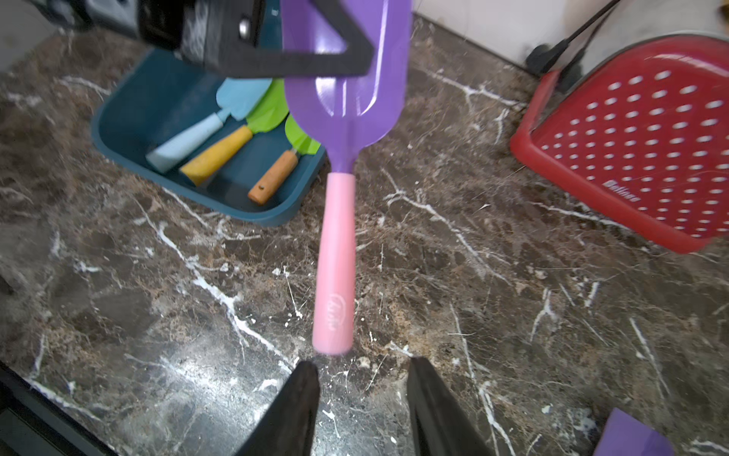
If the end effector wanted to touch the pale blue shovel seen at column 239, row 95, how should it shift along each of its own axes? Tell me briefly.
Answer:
Shift 18.2 cm left, 8.1 cm up and 34.2 cm forward.
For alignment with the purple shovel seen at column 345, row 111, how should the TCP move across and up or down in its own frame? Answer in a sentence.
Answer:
It's 1.2 cm left and 7.7 cm up in the gripper's frame.
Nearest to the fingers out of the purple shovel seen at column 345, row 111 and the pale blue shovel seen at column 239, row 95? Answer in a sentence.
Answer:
The hand is nearer to either the purple shovel seen at column 345, row 111 or the pale blue shovel seen at column 239, row 95, and that one is the purple shovel.
